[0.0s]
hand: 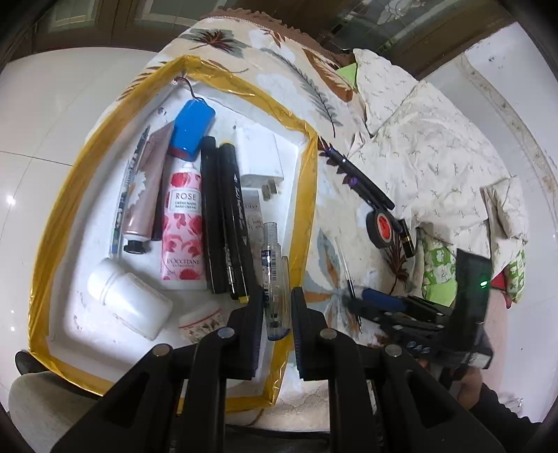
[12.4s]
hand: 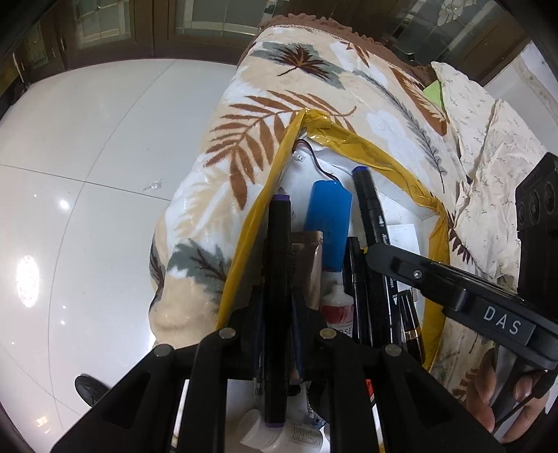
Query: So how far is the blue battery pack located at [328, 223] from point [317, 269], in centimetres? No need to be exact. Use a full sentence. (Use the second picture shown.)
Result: Measured in 3D, the distance from the blue battery pack located at [328, 223] to point [317, 269] is 4 cm.
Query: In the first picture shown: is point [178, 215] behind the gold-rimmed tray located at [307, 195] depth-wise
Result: no
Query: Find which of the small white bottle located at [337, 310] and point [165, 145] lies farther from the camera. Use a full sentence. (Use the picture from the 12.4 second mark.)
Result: Looking at the small white bottle located at [337, 310] and point [165, 145], the one further back is point [165, 145].
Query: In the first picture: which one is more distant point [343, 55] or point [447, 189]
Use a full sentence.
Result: Seen from the camera, of point [343, 55] and point [447, 189] the further one is point [343, 55].
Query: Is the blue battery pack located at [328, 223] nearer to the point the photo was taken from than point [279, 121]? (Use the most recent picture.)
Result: yes
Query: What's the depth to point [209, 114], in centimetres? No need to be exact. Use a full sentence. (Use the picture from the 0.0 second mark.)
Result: Relative to the camera, point [209, 114] sits at a depth of 19 cm.
